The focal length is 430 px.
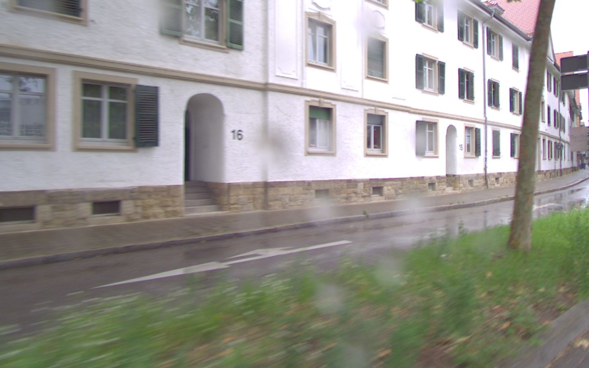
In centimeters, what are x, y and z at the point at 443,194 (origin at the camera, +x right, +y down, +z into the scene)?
(705, 46, 1978)

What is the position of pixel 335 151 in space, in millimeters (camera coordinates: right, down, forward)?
(1487, -1145, 15235)

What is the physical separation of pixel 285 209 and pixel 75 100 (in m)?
6.46

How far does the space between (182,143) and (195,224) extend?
4628mm

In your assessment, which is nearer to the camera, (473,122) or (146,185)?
(146,185)

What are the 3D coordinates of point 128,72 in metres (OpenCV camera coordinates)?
(-4.19, -2.74, 10.90)

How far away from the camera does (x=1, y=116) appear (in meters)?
9.86

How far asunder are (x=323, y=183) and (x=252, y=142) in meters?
3.07

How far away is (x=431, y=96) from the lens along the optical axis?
19.7 metres

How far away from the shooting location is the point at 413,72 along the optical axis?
61.3ft

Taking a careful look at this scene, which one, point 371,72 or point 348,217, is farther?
point 371,72

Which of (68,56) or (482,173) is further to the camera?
(482,173)

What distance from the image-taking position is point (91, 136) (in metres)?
11.1

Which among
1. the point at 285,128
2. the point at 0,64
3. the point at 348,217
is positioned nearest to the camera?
the point at 0,64

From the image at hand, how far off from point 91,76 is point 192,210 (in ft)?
14.0

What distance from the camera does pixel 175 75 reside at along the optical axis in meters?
11.6

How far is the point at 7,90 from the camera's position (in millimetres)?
9564

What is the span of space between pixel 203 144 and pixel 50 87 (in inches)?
187

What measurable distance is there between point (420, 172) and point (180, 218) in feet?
38.6

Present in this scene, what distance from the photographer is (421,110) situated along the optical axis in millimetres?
19000

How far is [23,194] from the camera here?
9.66 meters

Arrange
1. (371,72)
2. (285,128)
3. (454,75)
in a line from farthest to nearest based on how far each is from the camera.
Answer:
(454,75), (371,72), (285,128)

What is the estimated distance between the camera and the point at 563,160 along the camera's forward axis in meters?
40.9
